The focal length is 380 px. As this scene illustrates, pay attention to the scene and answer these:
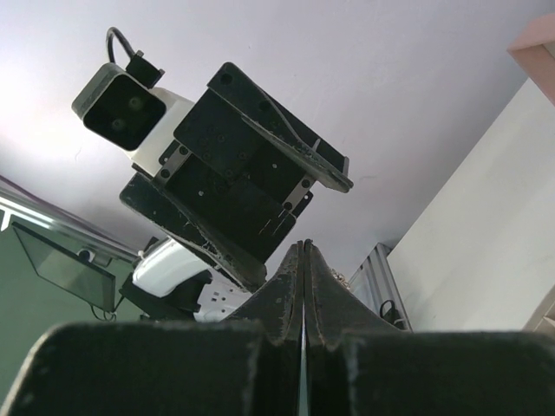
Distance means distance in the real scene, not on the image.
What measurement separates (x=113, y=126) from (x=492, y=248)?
50.6 cm

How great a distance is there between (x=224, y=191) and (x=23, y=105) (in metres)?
0.712

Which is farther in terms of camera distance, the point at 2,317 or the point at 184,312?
the point at 2,317

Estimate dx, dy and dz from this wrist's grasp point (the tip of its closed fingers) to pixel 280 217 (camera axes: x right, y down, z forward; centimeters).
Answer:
(-0.8, -1.1, 10.2)

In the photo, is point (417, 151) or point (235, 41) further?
point (417, 151)

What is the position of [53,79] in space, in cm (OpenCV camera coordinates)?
(-42.0, -24.2, 73.4)

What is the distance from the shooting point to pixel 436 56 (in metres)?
0.667

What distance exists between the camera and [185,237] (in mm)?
225

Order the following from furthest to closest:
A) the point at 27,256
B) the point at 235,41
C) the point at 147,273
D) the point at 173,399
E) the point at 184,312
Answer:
the point at 27,256 > the point at 235,41 > the point at 184,312 > the point at 147,273 > the point at 173,399

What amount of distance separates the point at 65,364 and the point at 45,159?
91.3 cm

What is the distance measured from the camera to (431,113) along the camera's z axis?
28.14 inches

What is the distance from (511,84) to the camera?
67.6 cm

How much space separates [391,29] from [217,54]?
32.0 cm

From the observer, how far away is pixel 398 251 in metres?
0.758

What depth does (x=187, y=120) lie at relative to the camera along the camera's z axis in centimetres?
24.1

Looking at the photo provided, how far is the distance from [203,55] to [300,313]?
0.701 m

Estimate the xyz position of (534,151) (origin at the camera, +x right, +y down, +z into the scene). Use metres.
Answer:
(0.383, -0.085, 0.523)

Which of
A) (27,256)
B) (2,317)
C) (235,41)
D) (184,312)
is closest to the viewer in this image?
(184,312)

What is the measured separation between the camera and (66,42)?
2.304 feet

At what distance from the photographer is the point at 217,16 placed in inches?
26.29

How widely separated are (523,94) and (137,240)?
84.0cm

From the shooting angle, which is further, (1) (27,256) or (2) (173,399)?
(1) (27,256)

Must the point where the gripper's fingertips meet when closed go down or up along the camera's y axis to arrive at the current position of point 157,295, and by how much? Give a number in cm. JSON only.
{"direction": "down", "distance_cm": 10.6}

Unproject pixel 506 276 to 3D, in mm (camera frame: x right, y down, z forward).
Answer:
(303, 90, 468)

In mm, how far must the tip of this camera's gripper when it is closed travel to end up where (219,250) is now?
75

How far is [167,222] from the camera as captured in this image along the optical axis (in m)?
0.231

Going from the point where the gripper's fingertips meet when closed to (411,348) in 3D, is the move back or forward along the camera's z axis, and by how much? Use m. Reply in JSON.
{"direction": "back", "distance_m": 0.118}
